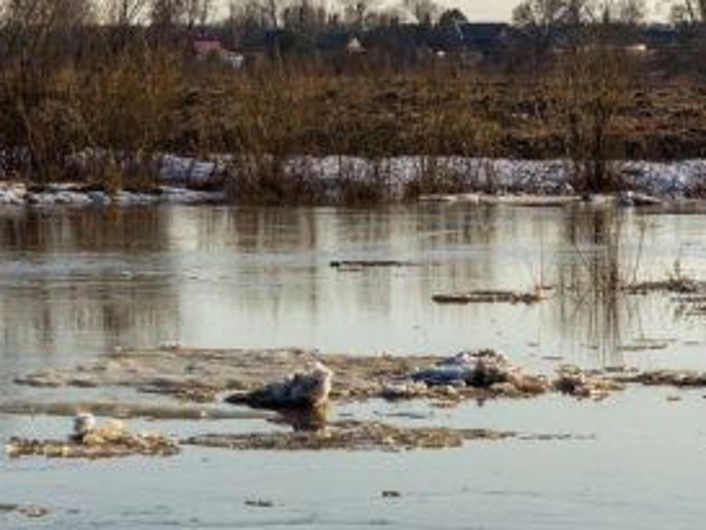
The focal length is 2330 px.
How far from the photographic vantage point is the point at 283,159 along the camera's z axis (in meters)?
35.5

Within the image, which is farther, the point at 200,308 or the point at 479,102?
the point at 479,102

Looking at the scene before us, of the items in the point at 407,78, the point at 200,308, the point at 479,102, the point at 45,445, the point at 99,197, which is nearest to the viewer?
the point at 45,445

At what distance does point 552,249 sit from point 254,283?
5203 millimetres

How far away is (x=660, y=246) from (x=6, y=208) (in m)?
11.9

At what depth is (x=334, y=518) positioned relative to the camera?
9.00m

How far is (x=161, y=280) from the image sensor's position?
19.7m

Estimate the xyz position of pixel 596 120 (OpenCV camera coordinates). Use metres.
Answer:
(3.80, -2.27, 36.60)

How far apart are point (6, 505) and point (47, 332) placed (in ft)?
21.1

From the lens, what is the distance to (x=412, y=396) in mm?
12366

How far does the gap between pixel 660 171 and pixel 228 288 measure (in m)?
20.5

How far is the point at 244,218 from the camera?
29.8m

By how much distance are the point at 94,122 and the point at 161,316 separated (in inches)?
802

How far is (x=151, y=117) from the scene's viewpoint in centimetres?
3642

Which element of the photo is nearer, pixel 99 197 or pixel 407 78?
pixel 99 197

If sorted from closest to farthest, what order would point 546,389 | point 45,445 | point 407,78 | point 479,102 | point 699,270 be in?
point 45,445 → point 546,389 → point 699,270 → point 479,102 → point 407,78

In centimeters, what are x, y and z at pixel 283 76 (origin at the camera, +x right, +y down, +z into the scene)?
(-111, -299, 3684)

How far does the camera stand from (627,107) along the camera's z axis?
5173 cm

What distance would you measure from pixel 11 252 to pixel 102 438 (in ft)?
42.9

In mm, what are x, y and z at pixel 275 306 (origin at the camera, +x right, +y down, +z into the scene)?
(-577, 305, 17326)

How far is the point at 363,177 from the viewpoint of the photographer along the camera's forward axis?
35808 mm

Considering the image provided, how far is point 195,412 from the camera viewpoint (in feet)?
38.5
